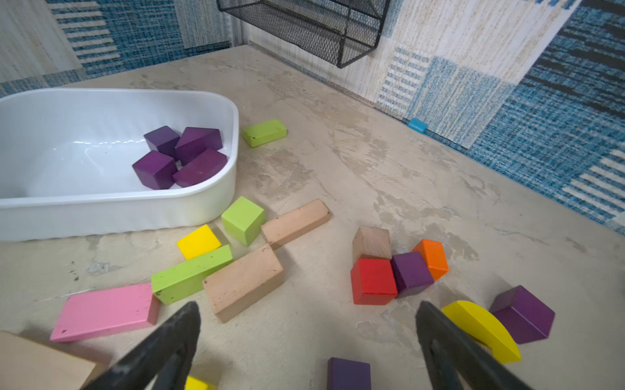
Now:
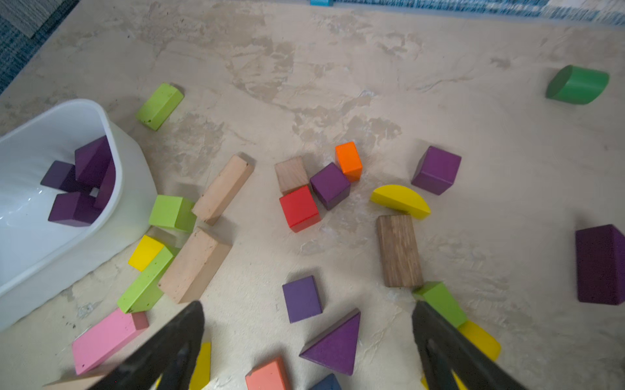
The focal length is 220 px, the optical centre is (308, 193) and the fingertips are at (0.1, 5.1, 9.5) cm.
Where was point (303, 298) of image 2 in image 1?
[354, 388]
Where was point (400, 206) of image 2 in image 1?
[481, 335]
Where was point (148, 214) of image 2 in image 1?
[223, 208]
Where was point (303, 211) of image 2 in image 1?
[380, 284]
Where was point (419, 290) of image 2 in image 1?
out of view
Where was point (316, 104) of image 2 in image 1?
[399, 196]
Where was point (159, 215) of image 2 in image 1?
[236, 214]
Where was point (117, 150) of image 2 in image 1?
[236, 147]
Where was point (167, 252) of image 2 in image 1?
[228, 252]
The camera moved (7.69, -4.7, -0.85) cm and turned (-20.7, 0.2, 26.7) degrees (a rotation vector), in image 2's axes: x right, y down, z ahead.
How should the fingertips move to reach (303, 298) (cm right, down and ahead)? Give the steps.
In image 1: (354, 388)
Lens distortion: small
Without the rotation = (354, 388) rotated by (20.7, -0.2, -26.7) degrees = (396, 248)
Parallax in x = 396 - 303 = 93 px
Pixels from centre = 396 - 308 = 88 px
Depth = (focal length × move right - pixels from centre × move ahead) / parallax = (220 × 7.69 - 88 × (-0.85)) / 93 = (1691.8 - (-74.8)) / 93 = 1766.6 / 93 = 19.0 cm
Right of the camera ≈ -0.5 cm
Down from the camera ≈ 8.4 cm
From the fingertips = (right, down, depth) - fingertips = (-0.5, 8.4, 19.0) - (0.1, 5.1, 9.5) = (-0.6, 3.3, 9.5) cm
Between the fingers? no
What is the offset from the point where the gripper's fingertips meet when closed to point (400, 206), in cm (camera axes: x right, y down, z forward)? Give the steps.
In image 1: (481, 335)
Lens distortion: small
Without the rotation = (481, 335) rotated by (20.7, -0.2, -26.7) degrees = (489, 163)
Parallax in x = 489 - 400 = 89 px
Pixels from centre = 489 - 308 = 181 px
Depth = (focal length × move right - pixels from centre × move ahead) / parallax = (220 × 7.69 - 181 × (-0.85)) / 89 = (1691.8 - (-153.85)) / 89 = 1845.65 / 89 = 20.7 cm
Right of the camera = (x - centre x) × depth / focal length = (400 - 308) × 20.7 / 220 = 8.7 cm
Down from the camera = (y - centre y) × depth / focal length = (206 - 193) × 20.7 / 220 = 1.2 cm
From the fingertips = (right, down, depth) - fingertips = (8.7, 1.2, 20.7) - (0.1, 5.1, 9.5) = (8.6, -3.9, 11.2) cm
Between the fingers? no
